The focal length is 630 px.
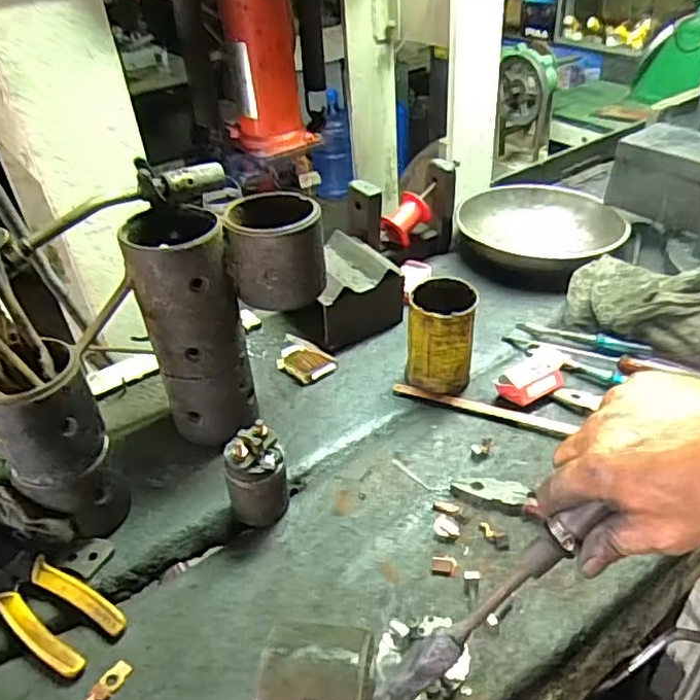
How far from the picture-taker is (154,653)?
0.497 meters

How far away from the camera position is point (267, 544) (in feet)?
1.897

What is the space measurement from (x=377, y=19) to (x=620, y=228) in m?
0.644

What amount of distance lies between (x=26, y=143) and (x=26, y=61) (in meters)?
0.087

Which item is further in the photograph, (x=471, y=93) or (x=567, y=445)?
(x=471, y=93)

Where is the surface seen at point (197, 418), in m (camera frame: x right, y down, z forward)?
(-0.155, 0.071, 0.646)

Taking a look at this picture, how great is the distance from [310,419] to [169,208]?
0.851 ft

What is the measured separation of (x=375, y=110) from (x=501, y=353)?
769 millimetres

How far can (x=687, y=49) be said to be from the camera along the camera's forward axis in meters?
1.427

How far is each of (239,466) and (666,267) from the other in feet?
2.514

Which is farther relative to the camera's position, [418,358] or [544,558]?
[418,358]

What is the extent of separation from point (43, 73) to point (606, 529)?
71.8 cm

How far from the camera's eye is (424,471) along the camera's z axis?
62.8 cm

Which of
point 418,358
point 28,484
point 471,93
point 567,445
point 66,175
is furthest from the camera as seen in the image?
point 471,93

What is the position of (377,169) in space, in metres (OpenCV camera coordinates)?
(0.063, -0.403, 1.445)

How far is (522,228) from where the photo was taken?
102.1 cm

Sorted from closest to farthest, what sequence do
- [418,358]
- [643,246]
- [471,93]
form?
1. [418,358]
2. [643,246]
3. [471,93]

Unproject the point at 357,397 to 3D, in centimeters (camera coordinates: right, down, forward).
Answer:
(0.9, 5.6, 72.0)

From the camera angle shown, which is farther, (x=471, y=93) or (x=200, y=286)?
(x=471, y=93)

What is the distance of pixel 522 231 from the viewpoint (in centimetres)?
102.0

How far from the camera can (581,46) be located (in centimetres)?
185.1

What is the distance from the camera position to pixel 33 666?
49.4 centimetres

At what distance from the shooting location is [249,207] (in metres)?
0.597
